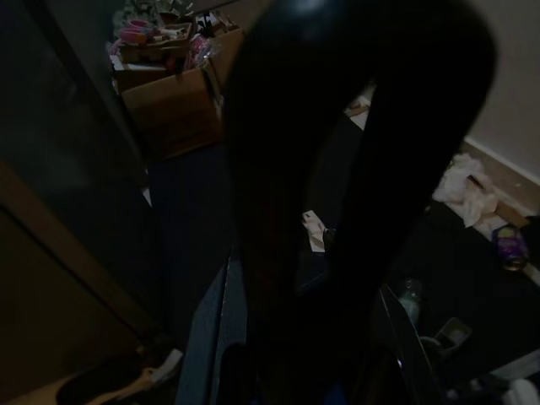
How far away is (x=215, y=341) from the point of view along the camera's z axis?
0.219ft

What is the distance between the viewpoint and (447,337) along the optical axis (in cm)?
74.1

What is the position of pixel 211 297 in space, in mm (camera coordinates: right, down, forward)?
(-14, 22, 80)

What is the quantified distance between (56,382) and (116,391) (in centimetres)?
18.3

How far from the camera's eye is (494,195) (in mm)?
975

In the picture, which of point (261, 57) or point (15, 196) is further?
point (15, 196)

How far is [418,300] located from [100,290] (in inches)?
27.90

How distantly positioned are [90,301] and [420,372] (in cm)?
81.3

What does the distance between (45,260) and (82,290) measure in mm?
109

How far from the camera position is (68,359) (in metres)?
0.838

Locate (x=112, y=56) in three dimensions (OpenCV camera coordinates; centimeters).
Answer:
(-66.3, -61.3, 142.4)

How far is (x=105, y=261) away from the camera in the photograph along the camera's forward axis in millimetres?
731

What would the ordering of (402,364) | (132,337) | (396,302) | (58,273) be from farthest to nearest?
(132,337)
(58,273)
(396,302)
(402,364)

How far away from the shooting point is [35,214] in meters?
0.580

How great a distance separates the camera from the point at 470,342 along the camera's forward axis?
2.444 feet

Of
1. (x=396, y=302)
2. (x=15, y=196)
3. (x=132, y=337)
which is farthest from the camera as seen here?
(x=132, y=337)

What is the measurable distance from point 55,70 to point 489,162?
1239 millimetres

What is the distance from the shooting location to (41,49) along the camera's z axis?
84.8cm

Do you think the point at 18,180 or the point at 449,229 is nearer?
the point at 18,180

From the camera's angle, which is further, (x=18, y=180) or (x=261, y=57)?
(x=18, y=180)

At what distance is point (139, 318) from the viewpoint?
816 mm

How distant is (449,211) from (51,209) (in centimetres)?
99.8

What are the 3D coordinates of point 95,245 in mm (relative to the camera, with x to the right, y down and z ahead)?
(-371, 92, 723)
